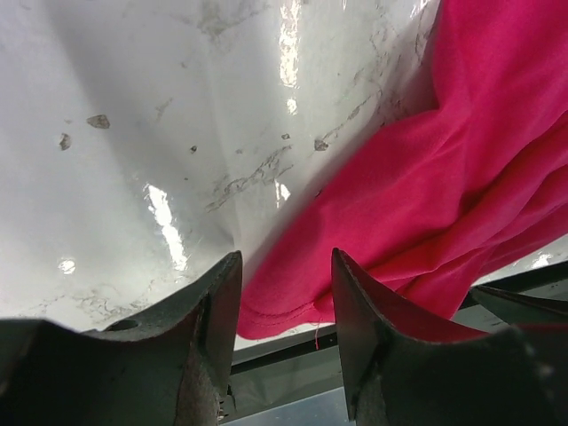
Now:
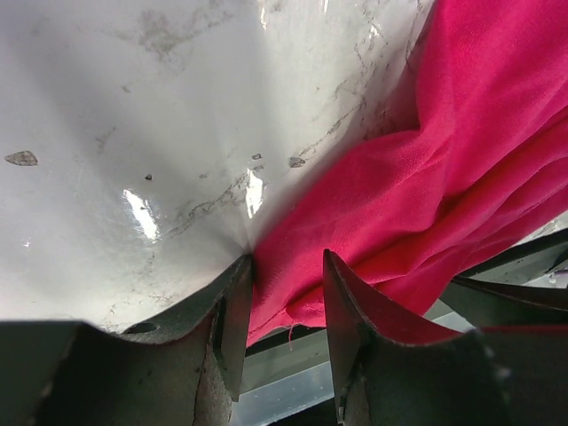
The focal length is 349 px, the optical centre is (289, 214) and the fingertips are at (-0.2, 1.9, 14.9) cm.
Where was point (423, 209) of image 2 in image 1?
[446, 199]
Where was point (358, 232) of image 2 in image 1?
[383, 221]
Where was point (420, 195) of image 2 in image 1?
[441, 184]
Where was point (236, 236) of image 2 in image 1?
[265, 217]
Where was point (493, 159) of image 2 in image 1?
[512, 151]
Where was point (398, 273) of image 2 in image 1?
[423, 269]
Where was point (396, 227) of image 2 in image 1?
[420, 219]
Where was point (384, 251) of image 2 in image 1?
[410, 249]
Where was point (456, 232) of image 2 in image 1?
[480, 227]
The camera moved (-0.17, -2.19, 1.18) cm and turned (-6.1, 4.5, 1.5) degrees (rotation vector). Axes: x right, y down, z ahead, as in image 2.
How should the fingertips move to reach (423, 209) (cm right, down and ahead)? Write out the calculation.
Same point in image 1: (446, 199)
Lens distortion: small
With the camera's turn undone = (446, 199) rotated by (6.1, -4.5, -1.5) degrees = (415, 159)
Disparity in y = 159 - 209 = -50 px
Pixels from centre = 159 - 214 = -55 px
Depth = (focal length × move down - pixels from centre × move ahead) / disparity = (349 × (-2.19) - (-55) × 1.18) / (-50) = (-764.31 - (-64.9)) / (-50) = -699.41 / (-50) = 14.0 cm
Right of the camera = (x - centre x) × depth / focal length = (423 - 289) × 14.0 / 349 = 5.4 cm
Down from the camera = (y - centre y) × depth / focal length = (209 - 214) × 14.0 / 349 = -0.2 cm
Offset = (right, down, depth) - fingertips = (5.4, -0.2, 14.0) - (-0.2, 1.9, 14.9) = (5.6, -2.1, -0.9) cm
Would closing now pinch that exact spot? no
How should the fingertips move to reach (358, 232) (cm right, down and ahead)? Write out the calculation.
Same point in image 1: (383, 221)
Lens distortion: small
With the camera's turn undone = (383, 221) rotated by (6.1, -4.5, -1.5) degrees = (354, 182)
Disparity in y = 182 - 232 = -50 px
Pixels from centre = 182 - 214 = -32 px
Depth = (focal length × move down - pixels from centre × move ahead) / disparity = (349 × (-2.19) - (-32) × 1.18) / (-50) = (-764.31 - (-37.76)) / (-50) = -726.55 / (-50) = 14.5 cm
Right of the camera = (x - centre x) × depth / focal length = (358 - 289) × 14.5 / 349 = 2.9 cm
Down from the camera = (y - centre y) × depth / focal length = (232 - 214) × 14.5 / 349 = 0.7 cm
Offset = (right, down, depth) - fingertips = (2.9, 0.7, 14.5) - (-0.2, 1.9, 14.9) = (3.1, -1.2, -0.4) cm
Would closing now pinch that exact spot? maybe
